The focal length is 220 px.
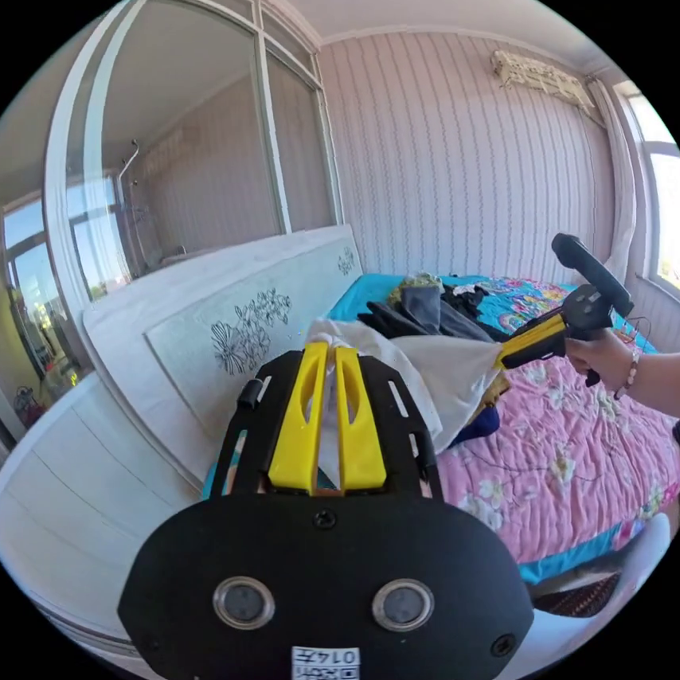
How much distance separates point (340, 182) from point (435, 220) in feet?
3.545

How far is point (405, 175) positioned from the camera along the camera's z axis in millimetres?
1846

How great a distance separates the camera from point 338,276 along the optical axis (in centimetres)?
169.4

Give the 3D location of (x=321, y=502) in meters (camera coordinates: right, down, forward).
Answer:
(-0.005, 0.042, 0.050)

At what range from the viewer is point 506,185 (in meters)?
1.567

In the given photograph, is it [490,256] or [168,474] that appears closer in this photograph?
[168,474]

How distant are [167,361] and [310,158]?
236.3 centimetres

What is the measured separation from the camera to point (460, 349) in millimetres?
377

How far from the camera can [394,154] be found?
174.9 centimetres

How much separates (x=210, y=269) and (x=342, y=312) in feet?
3.289

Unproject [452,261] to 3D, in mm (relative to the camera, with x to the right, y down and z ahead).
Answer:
(1237, -858, 2207)

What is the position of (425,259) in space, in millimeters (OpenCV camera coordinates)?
(947, -881, 2294)

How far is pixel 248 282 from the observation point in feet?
2.560

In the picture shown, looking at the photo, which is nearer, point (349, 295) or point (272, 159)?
point (272, 159)

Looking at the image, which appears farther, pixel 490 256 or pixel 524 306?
pixel 490 256

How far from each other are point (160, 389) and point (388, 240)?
7.940 ft

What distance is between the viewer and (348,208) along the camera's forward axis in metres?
2.209

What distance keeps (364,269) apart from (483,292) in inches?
53.10

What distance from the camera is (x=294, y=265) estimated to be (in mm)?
1087

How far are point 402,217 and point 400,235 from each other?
0.635ft

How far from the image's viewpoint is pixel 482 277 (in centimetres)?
207.5

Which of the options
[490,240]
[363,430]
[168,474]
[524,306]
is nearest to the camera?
[363,430]

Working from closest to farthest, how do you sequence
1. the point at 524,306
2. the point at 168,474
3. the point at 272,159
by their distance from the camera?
1. the point at 168,474
2. the point at 272,159
3. the point at 524,306
